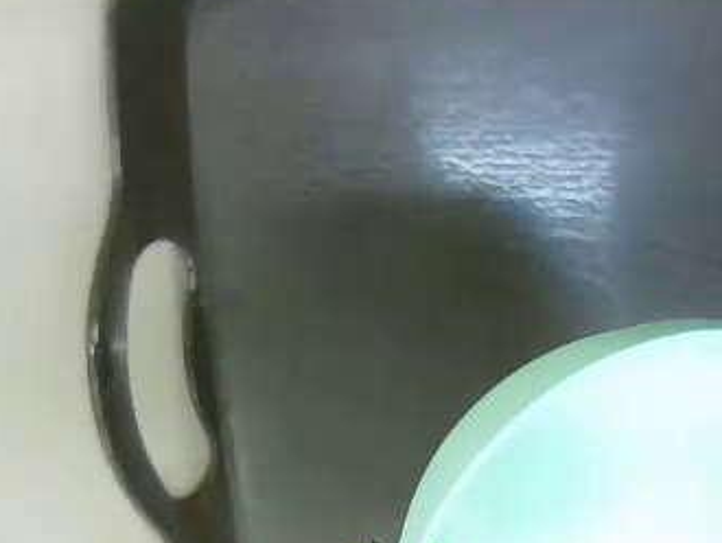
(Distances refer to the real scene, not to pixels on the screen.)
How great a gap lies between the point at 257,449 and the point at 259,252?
0.230ft

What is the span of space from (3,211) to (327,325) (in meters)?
0.117

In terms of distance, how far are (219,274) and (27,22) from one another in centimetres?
10.6

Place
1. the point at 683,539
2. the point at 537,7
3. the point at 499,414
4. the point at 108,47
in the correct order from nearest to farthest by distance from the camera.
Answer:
the point at 499,414
the point at 683,539
the point at 108,47
the point at 537,7

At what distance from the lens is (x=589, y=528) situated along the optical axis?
15.9 cm

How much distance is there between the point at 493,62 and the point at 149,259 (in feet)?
0.402

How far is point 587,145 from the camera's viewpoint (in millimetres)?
247

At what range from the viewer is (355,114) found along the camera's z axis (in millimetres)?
244

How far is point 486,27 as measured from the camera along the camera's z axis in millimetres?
238

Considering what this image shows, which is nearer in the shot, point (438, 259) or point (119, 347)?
point (119, 347)

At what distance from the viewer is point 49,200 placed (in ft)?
0.824

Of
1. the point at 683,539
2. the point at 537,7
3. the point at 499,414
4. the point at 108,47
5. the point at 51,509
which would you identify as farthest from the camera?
the point at 51,509

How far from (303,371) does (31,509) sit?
4.83 inches

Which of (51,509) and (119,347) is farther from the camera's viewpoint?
(51,509)

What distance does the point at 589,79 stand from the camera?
24.3 cm

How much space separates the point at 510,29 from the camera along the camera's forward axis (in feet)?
0.782

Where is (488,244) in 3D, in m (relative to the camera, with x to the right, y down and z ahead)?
(0.041, -0.009, 0.255)

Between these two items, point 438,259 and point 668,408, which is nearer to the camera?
point 668,408

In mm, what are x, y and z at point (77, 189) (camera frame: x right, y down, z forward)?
(-93, -28, 250)

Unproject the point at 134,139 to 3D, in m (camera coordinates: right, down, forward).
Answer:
(-0.066, -0.039, 0.225)

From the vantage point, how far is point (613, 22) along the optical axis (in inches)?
9.38

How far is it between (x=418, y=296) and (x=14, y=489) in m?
0.170

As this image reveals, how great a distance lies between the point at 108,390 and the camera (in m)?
0.230
